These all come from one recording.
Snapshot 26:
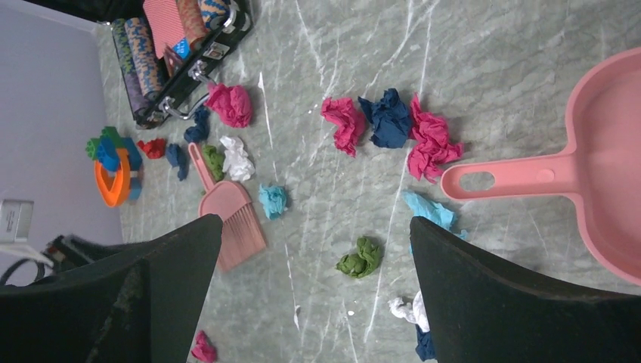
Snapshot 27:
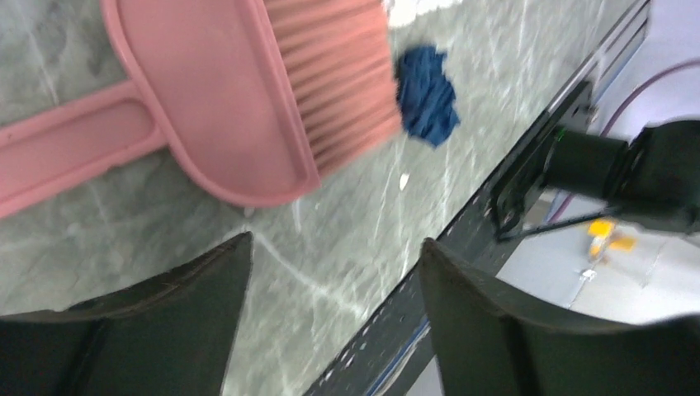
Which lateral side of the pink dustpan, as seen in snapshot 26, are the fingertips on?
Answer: left
